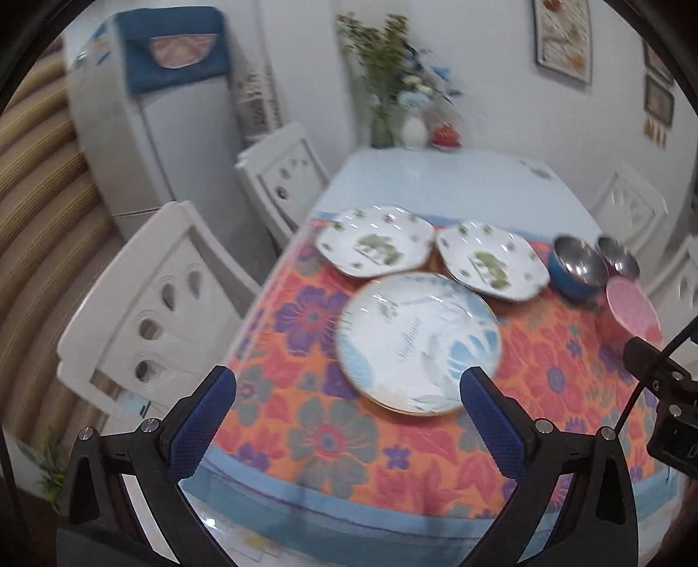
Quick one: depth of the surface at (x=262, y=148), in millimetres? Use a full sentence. The range from the camera to the surface at (x=262, y=148) is 544 mm.
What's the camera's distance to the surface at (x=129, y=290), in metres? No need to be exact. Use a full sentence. The distance between the lens and the surface at (x=129, y=290) is 0.29 m.
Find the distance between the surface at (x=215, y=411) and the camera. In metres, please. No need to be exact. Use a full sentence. The surface at (x=215, y=411) lies at roughly 0.09 m from the camera.
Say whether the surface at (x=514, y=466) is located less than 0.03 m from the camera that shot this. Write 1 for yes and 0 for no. 0
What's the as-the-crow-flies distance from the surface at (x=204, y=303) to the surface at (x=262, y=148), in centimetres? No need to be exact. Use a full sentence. Between the surface at (x=204, y=303) and the surface at (x=262, y=148), the distance is 38 cm.
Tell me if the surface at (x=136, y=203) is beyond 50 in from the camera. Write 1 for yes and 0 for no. 0
